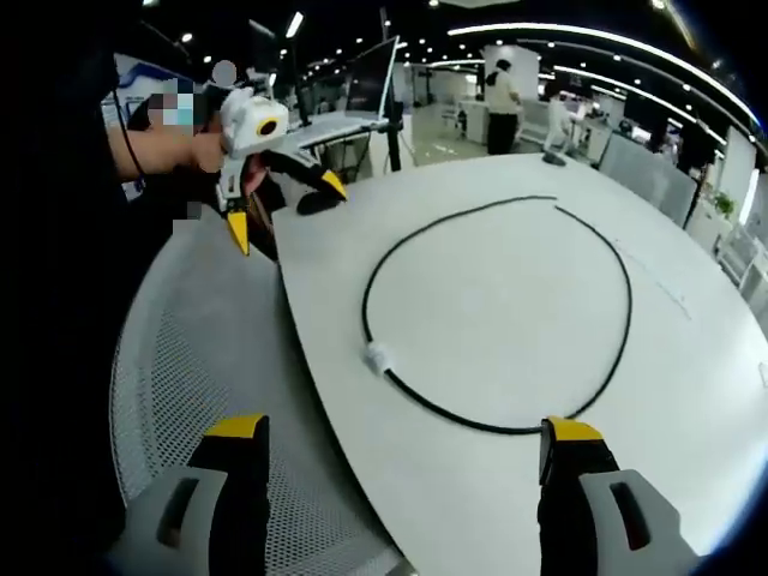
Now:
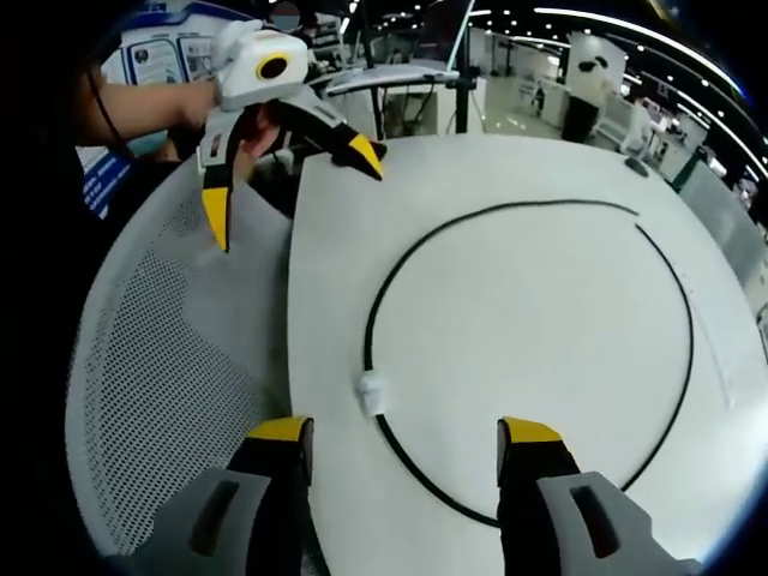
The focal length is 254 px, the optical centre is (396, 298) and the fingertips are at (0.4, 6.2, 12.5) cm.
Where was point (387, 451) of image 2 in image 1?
[399, 395]
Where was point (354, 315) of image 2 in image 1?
[350, 308]
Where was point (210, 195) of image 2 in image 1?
[235, 217]
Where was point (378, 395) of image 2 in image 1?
[383, 356]
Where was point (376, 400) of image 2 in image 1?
[382, 360]
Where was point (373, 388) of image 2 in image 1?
[377, 352]
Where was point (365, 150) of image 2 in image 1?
[333, 181]
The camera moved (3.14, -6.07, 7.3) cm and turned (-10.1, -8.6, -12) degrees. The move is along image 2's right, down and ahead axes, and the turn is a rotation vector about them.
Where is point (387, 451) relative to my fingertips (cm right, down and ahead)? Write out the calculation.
In image 1: (399, 395)
Lens distortion: too large to triangulate
Depth ≈ 16.1 cm
Right of the camera ≈ -0.7 cm
Down from the camera ≈ 11.2 cm
Offset = (right, down, depth) - fingertips = (-0.7, 11.2, 16.1) - (0.4, 6.2, 12.5) = (-1.1, 5.0, 3.6) cm
Between the fingers? no
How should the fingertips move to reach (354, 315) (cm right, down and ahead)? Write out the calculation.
In image 1: (350, 308)
Lens distortion: small
Corrected for the turn = (350, 308) rotated by (10.1, 8.6, 12) degrees = (392, 258)
Parallax in y = 258 - 315 = -57 px
Pixels from centre = 258 - 298 = -40 px
Depth = (focal length * move down - pixels from centre * move ahead) / parallax = (254 * (-6.07) - (-40) * 7.3) / (-57) = (-1541.78 - (-292)) / (-57) = -1249.78 / (-57) = 21.9 cm
Right of the camera = (x - centre x) * depth / focal length = (354 - 396) * 21.9 / 254 = -3.6 cm
Down from the camera = (y - centre y) * depth / focal length = (315 - 298) * 21.9 / 254 = 1.5 cm
Offset = (right, down, depth) - fingertips = (-3.6, 1.5, 21.9) - (0.4, 6.2, 12.5) = (-4.0, -4.7, 9.4) cm
Between the fingers? no
